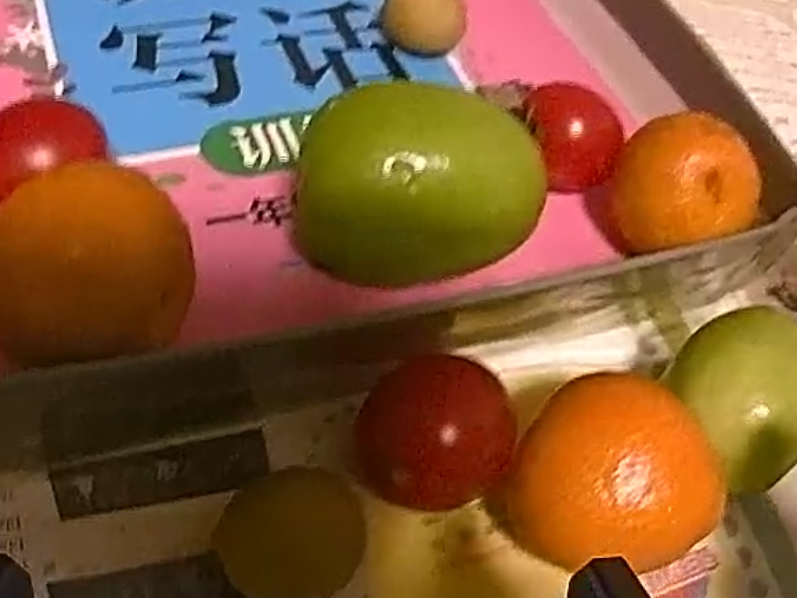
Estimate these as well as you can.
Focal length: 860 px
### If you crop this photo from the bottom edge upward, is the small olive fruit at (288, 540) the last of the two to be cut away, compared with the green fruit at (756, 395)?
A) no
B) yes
A)

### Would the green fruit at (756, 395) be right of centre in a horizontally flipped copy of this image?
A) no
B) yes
A)

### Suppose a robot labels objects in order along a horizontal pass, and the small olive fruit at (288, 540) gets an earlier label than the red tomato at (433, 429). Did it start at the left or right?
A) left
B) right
A)

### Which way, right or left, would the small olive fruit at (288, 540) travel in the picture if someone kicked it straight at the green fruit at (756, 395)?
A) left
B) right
B)

